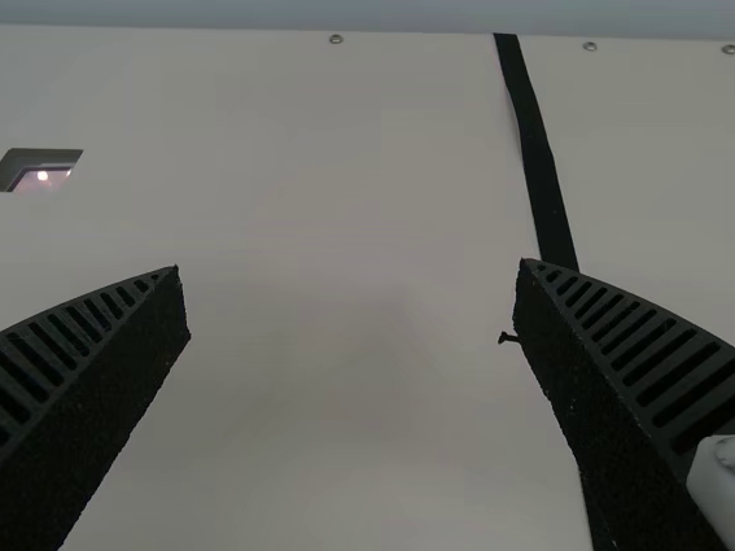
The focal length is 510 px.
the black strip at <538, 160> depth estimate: 40.3 cm
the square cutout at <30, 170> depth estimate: 41.0 cm
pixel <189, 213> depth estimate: 37.5 cm
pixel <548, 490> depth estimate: 25.3 cm
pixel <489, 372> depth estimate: 29.3 cm
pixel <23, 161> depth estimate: 41.7 cm
